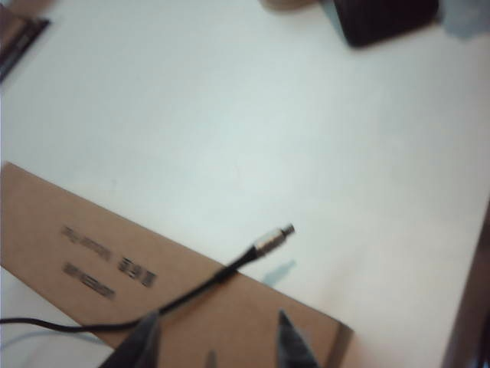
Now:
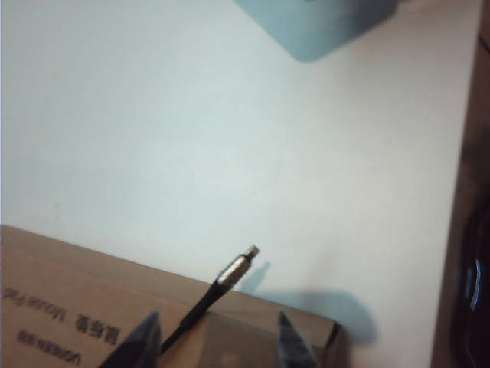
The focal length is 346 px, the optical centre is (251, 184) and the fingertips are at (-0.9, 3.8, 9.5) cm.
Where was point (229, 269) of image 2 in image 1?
[266, 238]
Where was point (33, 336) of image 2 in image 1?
[78, 270]
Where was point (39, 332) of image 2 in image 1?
[84, 267]
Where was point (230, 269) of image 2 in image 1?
[267, 238]
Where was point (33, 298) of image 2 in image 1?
[85, 238]
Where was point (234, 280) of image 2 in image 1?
[269, 249]
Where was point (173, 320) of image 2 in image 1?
[207, 271]
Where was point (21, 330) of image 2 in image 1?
[68, 263]
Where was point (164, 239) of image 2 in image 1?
[204, 224]
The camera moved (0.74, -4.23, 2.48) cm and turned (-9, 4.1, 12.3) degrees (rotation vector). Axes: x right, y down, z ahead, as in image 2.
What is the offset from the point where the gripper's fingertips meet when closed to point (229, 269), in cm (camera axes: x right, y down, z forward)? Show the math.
Match in image 1: (266, 238)
Lens distortion: small
With the camera's turn undone = (266, 238) rotated by (9, -4.1, -12.3) degrees = (247, 182)
Shift in y = 182 - 269 = -87 px
Pixels from centre = 182 - 184 = -2 px
Depth = (focal length × move down - pixels from centre × move ahead) / shift = (346 × (-4.23) - (-2) × 2.48) / (-87) = (-1463.58 - (-4.96)) / (-87) = -1458.62 / (-87) = 16.8 cm
Right of the camera = (x - centre x) × depth / focal length = (229 - 251) × 16.8 / 346 = -1.1 cm
Down from the camera = (y - centre y) × depth / focal length = (269 - 184) × 16.8 / 346 = 4.1 cm
Offset = (right, down, depth) - fingertips = (-1.1, 4.1, 16.8) - (-0.9, 3.8, 9.5) = (-0.2, 0.3, 7.3) cm
Is that point where the fingertips would close? no
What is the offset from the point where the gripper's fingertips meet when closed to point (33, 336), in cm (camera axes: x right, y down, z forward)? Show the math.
Match in image 1: (78, 270)
Lens distortion: small
With the camera's turn undone = (78, 270) rotated by (9, -4.1, -12.3) degrees = (70, 254)
Shift in y = 254 - 336 = -82 px
Pixels from centre = 254 - 184 = 70 px
Depth = (focal length × move down - pixels from centre × move ahead) / shift = (346 × (-4.23) - 70 × 2.48) / (-82) = (-1463.58 - 173.6) / (-82) = -1637.18 / (-82) = 20.0 cm
Right of the camera = (x - centre x) × depth / focal length = (33 - 251) × 20.0 / 346 = -12.6 cm
Down from the camera = (y - centre y) × depth / focal length = (336 - 184) × 20.0 / 346 = 8.8 cm
Offset = (right, down, depth) - fingertips = (-12.6, 8.8, 20.0) - (-0.9, 3.8, 9.5) = (-11.7, 5.0, 10.5) cm
Is that point where the fingertips would close? no
